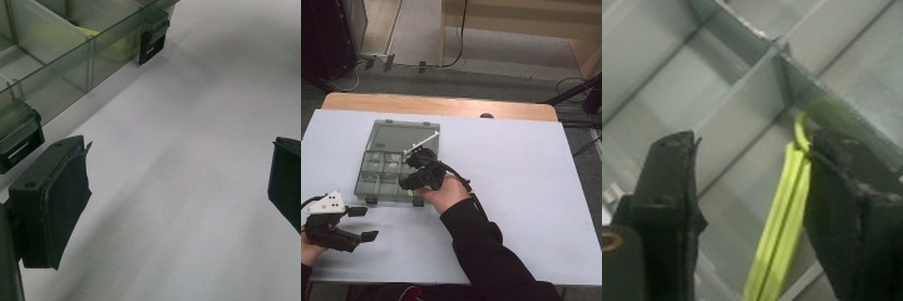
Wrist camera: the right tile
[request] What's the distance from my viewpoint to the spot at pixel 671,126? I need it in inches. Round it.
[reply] 7 inches.
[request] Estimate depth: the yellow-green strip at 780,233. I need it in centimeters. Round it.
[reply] 15 centimeters.
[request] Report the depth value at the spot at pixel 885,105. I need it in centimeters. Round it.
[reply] 16 centimeters.
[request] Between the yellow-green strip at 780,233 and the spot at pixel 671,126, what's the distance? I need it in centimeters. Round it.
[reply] 6 centimeters.
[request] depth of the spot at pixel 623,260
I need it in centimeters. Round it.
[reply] 7 centimeters.
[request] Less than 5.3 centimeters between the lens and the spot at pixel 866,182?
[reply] Nope.
